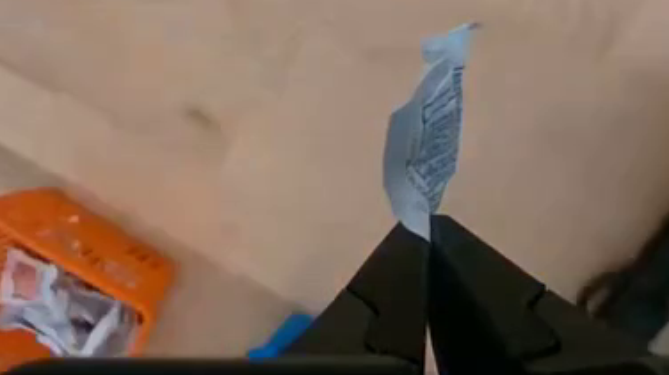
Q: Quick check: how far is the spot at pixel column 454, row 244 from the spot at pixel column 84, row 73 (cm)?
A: 27.8 centimetres
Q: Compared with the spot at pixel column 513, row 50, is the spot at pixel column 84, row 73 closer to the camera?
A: No
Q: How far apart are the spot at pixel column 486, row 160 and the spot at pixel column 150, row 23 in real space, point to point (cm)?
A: 18.1 centimetres
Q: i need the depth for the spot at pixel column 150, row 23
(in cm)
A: 29.2 centimetres
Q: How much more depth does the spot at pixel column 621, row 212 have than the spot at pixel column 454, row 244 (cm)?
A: 17.4 centimetres
